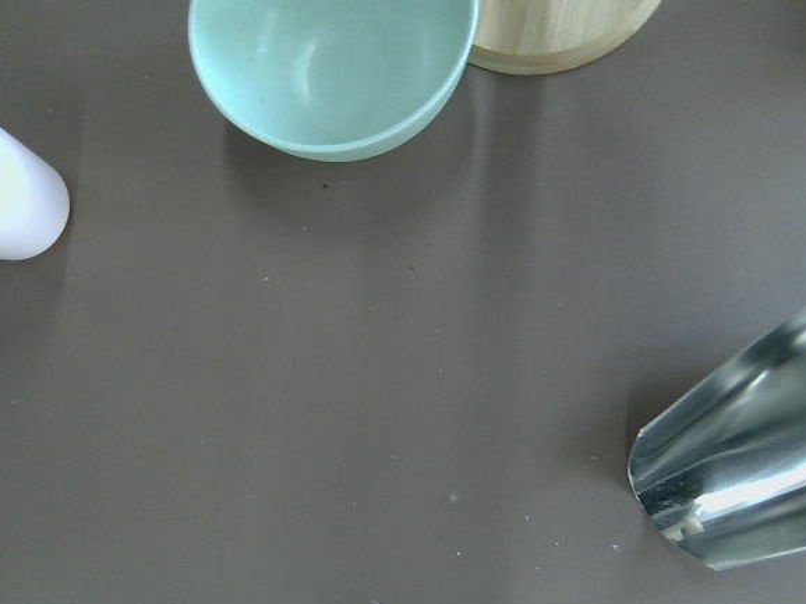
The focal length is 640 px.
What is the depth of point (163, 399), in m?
0.344
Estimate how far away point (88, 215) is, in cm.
36.1
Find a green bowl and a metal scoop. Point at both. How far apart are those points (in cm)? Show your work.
Green bowl: at (333, 69), depth ≈ 35.3 cm
Metal scoop: at (781, 447), depth ≈ 28.8 cm
Difference in the image plane ≈ 28.8 cm
Depth difference = 35.3 - 28.8 = 6.5 cm
Distance = √(difference in the image plane² + depth difference²) = √(28.8² + 6.5²) = 29.5 cm
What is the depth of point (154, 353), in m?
0.348
